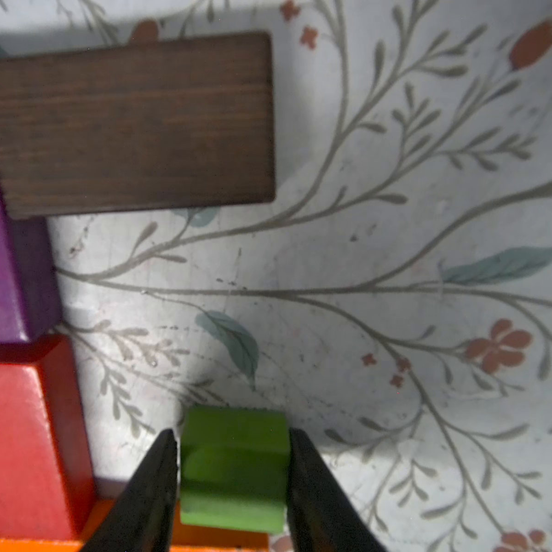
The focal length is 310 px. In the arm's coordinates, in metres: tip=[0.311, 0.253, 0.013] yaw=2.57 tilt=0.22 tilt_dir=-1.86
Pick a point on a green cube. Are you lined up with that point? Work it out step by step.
Green cube: at (233, 468)
Going straight down, the gripper lands at: (237, 446)
Gap right in the image ≈ 0.000 m
Gap up in the image ≈ 0.004 m
Image right, in the arm's axes = (cos(yaw), sin(yaw)) = (cos(2.57), sin(2.57)) = (-0.841, 0.541)
Image up, in the arm's axes = (-sin(yaw), cos(yaw)) = (-0.541, -0.841)
Move = gap right × image right + gap up × image up = 0.000 × (-0.841, 0.541) + 0.004 × (-0.541, -0.841) = (-0.002, -0.003) m
Goal = tip + move = (0.311, 0.253) + (-0.002, -0.003) = (0.309, 0.250) m
Distance to move = √((-0.002)² + (-0.003)²) = 0.004 m
Lined up (within 0.02 m)? 0.004 < 0.02, so yes
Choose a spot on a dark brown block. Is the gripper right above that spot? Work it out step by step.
Dark brown block: at (123, 123)
Going straight down, the gripper lands at: (237, 446)
Gap right in the image ≈ -0.023 m
Gap up in the image ≈ 0.084 m
Image right, in the arm's axes = (cos(yaw), sin(yaw)) = (cos(2.57), sin(2.57)) = (-0.841, 0.541)
Image up, in the arm's axes = (-sin(yaw), cos(yaw)) = (-0.541, -0.841)
Move = gap right × image right + gap up × image up = -0.023 × (-0.841, 0.541) + 0.084 × (-0.541, -0.841) = (-0.026, -0.083) m
Goal = tip + move = (0.311, 0.253) + (-0.026, -0.083) = (0.285, 0.170) m
Distance to move = √((-0.026)² + (-0.083)²) = 0.087 m
Lined up (within 0.02 m)? 0.087 ≥ 0.02, so no
